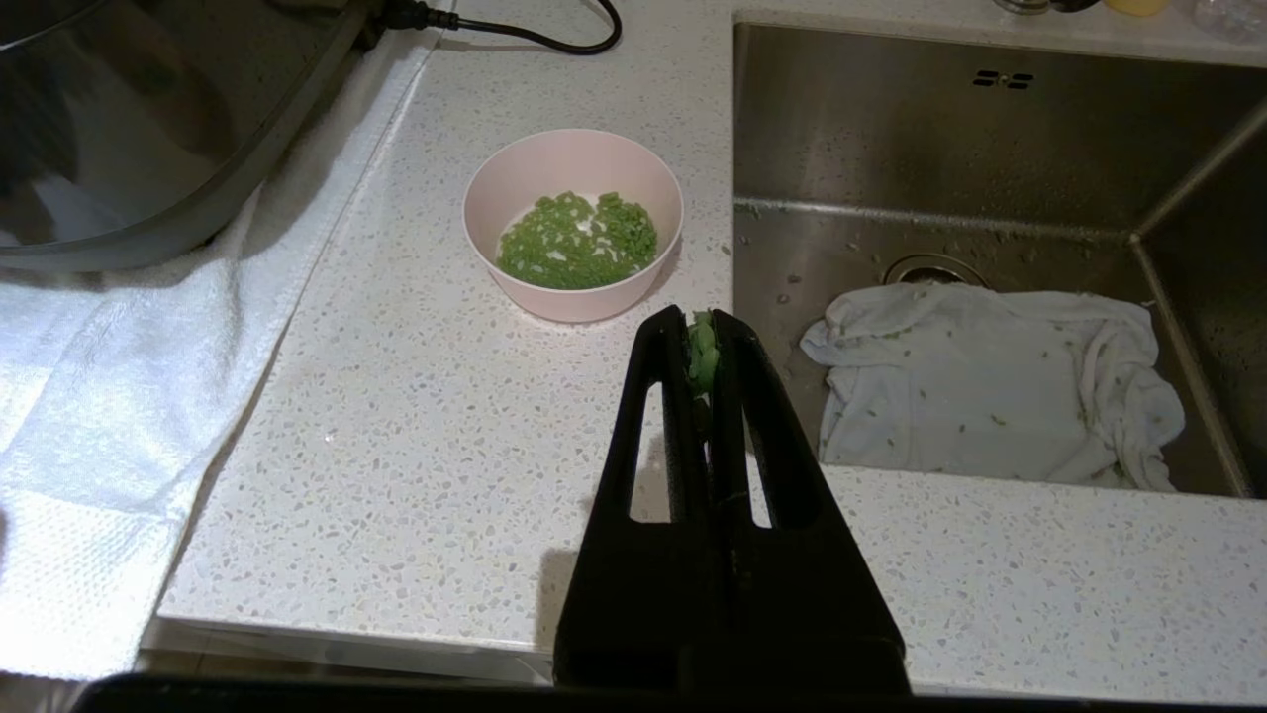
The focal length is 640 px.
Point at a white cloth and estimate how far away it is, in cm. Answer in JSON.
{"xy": [996, 384], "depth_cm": 55.3}
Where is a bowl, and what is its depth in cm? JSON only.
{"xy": [587, 161], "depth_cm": 37.8}
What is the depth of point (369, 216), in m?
0.38
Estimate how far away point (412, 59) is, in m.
0.45
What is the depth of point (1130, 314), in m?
0.59
